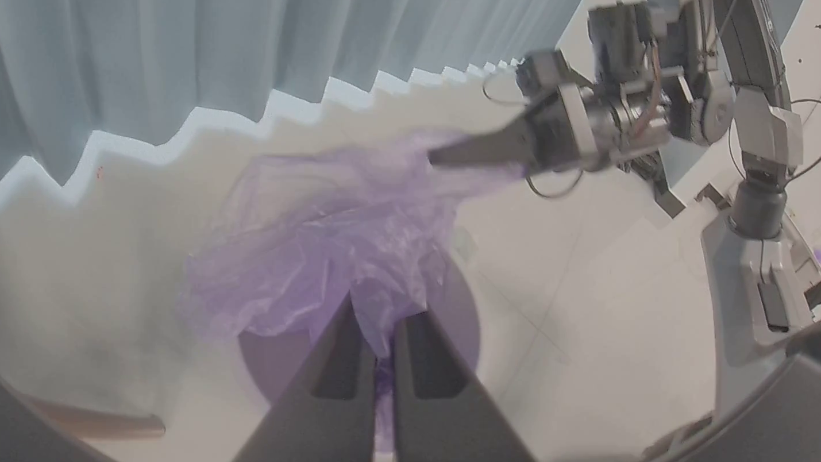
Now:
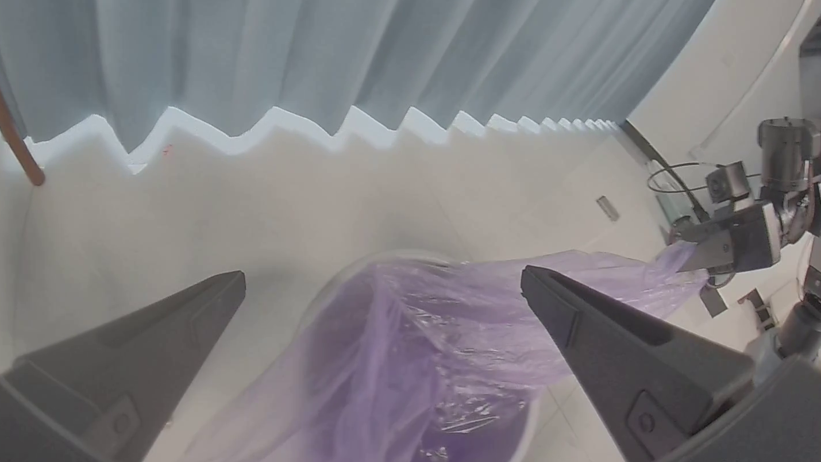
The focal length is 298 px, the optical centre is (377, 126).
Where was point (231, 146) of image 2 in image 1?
[160, 155]
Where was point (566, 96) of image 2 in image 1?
[484, 40]
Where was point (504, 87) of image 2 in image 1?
[417, 41]
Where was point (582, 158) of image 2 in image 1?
[512, 95]
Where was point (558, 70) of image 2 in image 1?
[469, 16]
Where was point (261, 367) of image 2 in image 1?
[235, 355]
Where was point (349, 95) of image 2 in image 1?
[263, 78]
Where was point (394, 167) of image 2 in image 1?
[324, 139]
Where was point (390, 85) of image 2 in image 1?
[303, 60]
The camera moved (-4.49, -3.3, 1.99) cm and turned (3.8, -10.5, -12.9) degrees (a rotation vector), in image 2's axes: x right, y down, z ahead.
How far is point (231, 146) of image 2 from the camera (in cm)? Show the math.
In image 1: (160, 155)
Lens distortion: too large to triangulate
Depth by eye ~ 55.4 cm
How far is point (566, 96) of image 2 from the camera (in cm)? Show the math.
In image 1: (484, 40)
Lens distortion: too large to triangulate
Depth by eye ~ 115.6 cm
